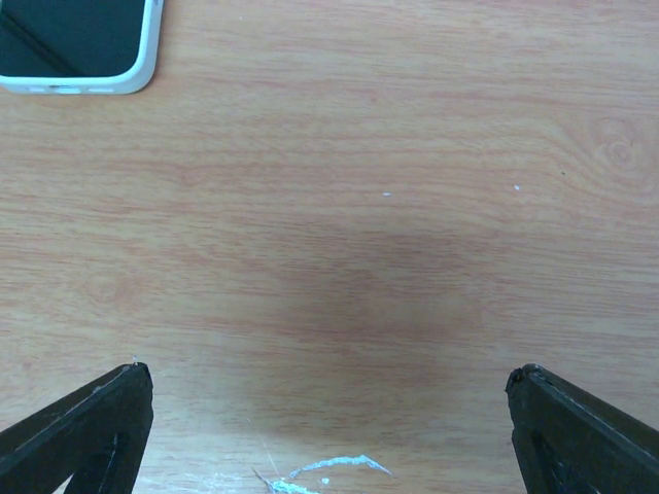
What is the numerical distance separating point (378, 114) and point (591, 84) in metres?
0.101

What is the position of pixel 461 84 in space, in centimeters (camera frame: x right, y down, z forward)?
(6.3, -7.4, 18.7)

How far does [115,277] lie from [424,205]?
0.442ft

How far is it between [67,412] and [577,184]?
196 mm

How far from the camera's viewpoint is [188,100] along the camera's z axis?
0.186m

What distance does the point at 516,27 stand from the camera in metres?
0.193

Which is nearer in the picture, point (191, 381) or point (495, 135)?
point (191, 381)

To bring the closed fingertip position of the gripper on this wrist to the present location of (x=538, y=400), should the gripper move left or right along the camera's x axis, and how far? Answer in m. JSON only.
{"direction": "right", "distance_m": 0.042}

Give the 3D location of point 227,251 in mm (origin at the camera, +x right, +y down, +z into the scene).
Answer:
(-42, 3, 171)

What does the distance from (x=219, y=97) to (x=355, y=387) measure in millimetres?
141

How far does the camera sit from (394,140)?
0.181 m

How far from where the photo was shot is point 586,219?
0.173 m

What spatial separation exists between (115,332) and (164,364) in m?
0.024

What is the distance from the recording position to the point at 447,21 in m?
0.194

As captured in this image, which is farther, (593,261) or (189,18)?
(189,18)

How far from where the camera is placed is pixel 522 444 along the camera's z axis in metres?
0.087

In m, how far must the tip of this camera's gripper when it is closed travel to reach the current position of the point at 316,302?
0.072

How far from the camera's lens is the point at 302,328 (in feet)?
0.539

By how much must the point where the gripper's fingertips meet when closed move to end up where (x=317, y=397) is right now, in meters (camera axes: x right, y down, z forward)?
(-0.004, 0.026, 0.063)

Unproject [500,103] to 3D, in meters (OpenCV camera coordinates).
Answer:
(0.080, -0.065, 0.185)

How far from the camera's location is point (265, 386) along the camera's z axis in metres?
0.160

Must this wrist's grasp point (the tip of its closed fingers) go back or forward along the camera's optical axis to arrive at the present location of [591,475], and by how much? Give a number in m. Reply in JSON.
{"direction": "back", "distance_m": 0.030}

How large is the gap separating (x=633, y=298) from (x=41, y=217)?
25.4 cm

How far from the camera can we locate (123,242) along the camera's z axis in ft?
0.566

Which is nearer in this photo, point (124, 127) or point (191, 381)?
point (191, 381)
